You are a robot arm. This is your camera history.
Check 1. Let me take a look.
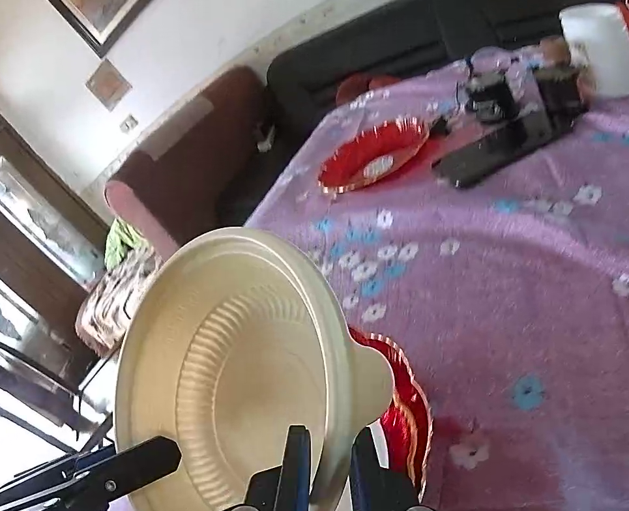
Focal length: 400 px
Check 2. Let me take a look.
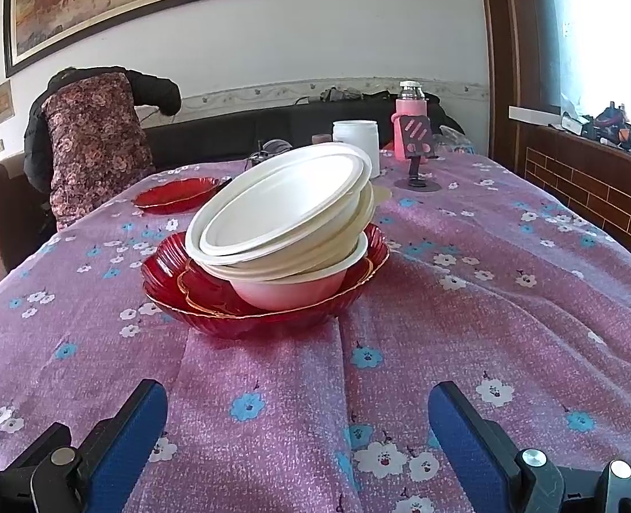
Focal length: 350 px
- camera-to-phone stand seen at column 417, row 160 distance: 0.584 m
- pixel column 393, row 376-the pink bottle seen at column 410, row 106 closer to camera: pixel column 393, row 376
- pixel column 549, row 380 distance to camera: 0.189 m
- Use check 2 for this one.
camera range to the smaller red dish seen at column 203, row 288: 0.283 m
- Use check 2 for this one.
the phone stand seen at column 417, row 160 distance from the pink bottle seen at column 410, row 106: 0.186 m
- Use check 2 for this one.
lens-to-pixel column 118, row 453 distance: 0.069 m
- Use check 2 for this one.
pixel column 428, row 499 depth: 0.129 m
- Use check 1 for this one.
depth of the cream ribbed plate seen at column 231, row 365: 0.189 m
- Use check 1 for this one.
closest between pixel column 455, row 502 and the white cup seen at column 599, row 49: pixel column 455, row 502
